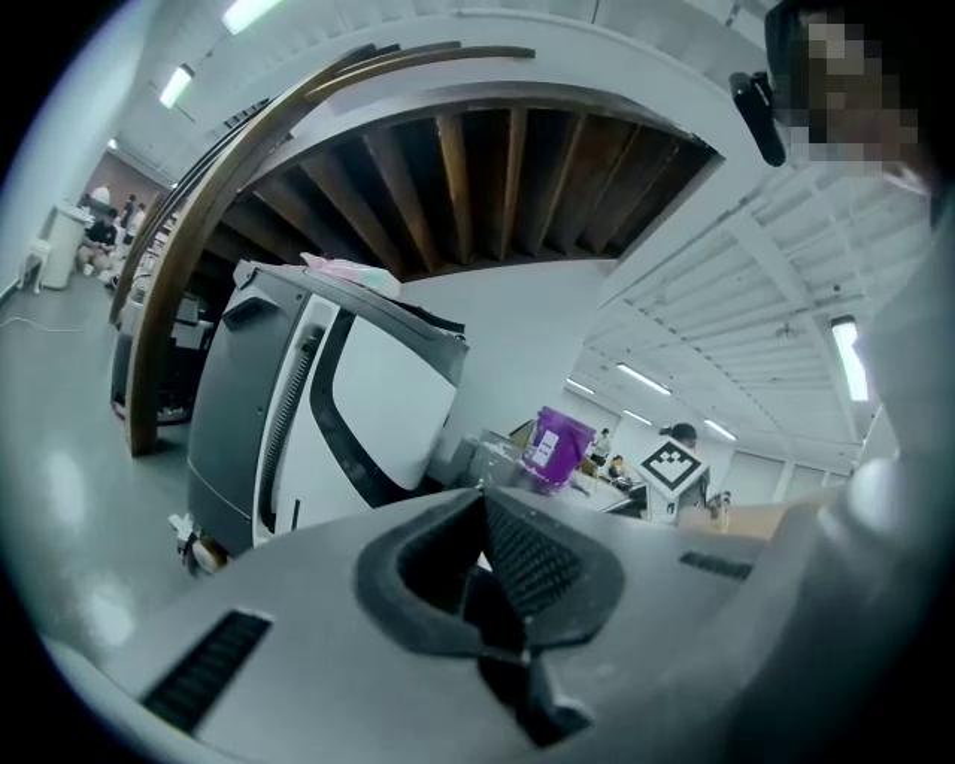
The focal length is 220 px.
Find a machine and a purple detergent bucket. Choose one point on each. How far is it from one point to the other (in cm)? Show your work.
Machine: at (330, 385), depth ≈ 40.2 cm
Purple detergent bucket: at (561, 439), depth ≈ 51.1 cm
Offset in the image plane ≈ 51.1 cm
Depth offset = 51.1 - 40.2 = 10.9 cm
Straight-line distance = sqrt(offset in the image plane^2 + depth offset^2) = sqrt(51.1^2 + 10.9^2) = 52.2 cm
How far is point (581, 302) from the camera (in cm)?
170.0
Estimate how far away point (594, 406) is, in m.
5.831
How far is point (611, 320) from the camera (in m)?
2.782
